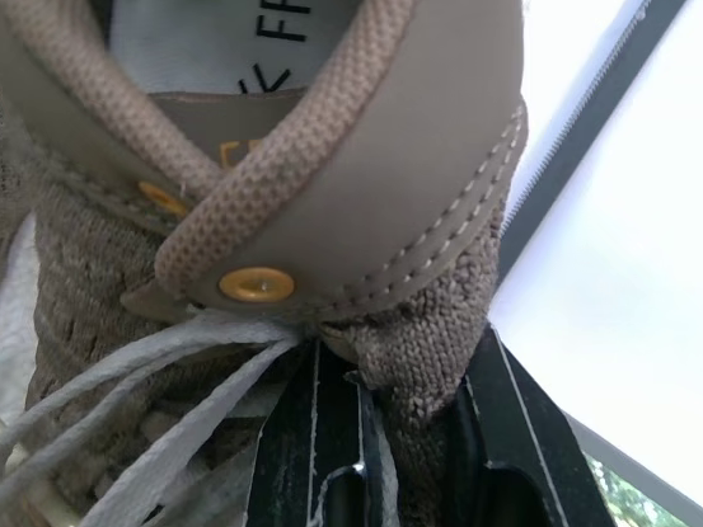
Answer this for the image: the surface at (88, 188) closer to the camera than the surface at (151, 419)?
Yep
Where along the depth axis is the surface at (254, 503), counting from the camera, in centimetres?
6.0
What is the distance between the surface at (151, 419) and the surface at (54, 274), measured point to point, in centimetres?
3.1
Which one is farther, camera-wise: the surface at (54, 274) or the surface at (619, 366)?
surface at (619, 366)
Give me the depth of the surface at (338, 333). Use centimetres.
6.8
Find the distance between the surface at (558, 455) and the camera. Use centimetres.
6.1
